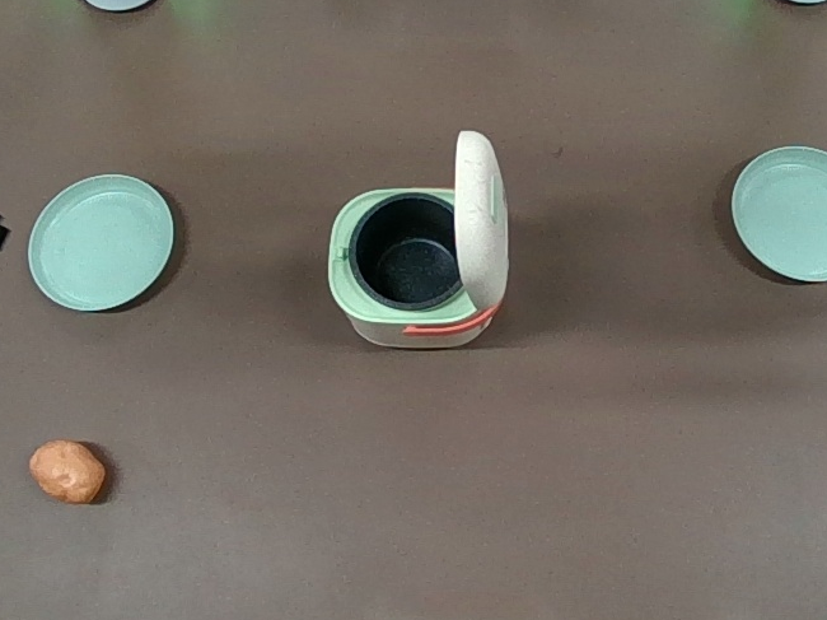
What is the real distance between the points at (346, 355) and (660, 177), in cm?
50.1
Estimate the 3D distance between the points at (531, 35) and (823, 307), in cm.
56.7
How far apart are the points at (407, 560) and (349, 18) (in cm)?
78.6
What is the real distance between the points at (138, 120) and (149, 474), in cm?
51.1
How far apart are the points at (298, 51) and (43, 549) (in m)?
0.75
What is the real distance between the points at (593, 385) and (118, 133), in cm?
76.5
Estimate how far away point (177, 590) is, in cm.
99.8
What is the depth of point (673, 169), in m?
1.18
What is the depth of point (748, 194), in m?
1.15
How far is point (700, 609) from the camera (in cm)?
98.0
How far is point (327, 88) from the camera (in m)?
1.24
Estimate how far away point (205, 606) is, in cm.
99.5
